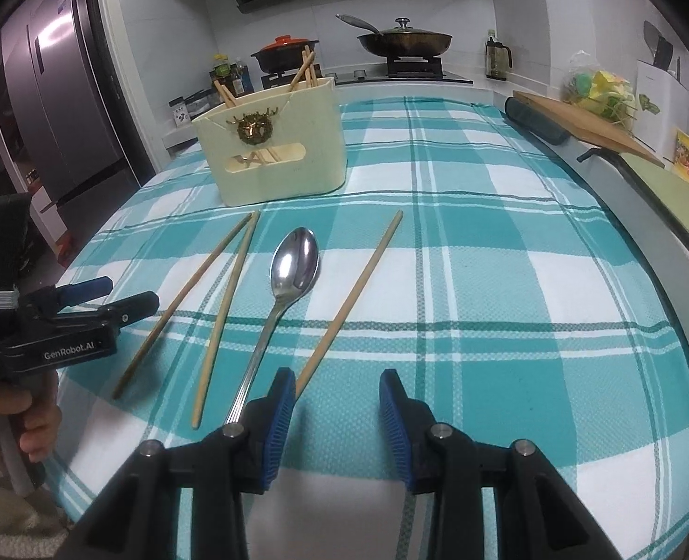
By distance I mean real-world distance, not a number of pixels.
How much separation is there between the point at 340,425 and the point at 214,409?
0.08 m

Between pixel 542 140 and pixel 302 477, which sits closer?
pixel 302 477

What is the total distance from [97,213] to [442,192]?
1.43 m

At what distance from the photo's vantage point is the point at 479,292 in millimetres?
188

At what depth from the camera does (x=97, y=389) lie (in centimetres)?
16.5

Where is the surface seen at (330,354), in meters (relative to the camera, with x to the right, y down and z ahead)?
(-0.009, 0.046, 0.172)

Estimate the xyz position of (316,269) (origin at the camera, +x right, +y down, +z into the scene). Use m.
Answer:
(-0.021, -0.008, 0.217)

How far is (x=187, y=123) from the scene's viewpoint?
77.4cm

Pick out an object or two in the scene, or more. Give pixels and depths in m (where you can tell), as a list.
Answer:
- metal spoon (289, 275): 0.208 m
- cream utensil holder (273, 146): 0.275 m
- fridge (61, 93)
- dark roll (533, 117): 0.375 m
- wooden cutting board (583, 117)

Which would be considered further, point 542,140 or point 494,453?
point 542,140

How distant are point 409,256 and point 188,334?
18.5cm

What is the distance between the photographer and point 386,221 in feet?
0.86

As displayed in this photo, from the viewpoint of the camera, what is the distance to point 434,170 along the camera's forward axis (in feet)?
1.07

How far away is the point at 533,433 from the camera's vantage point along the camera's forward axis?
114 millimetres

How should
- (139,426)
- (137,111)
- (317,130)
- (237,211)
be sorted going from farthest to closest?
(137,111), (237,211), (317,130), (139,426)

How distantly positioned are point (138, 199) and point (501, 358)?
2.180 ft

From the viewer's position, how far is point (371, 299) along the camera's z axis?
0.20 m

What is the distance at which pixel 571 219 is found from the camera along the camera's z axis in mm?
234
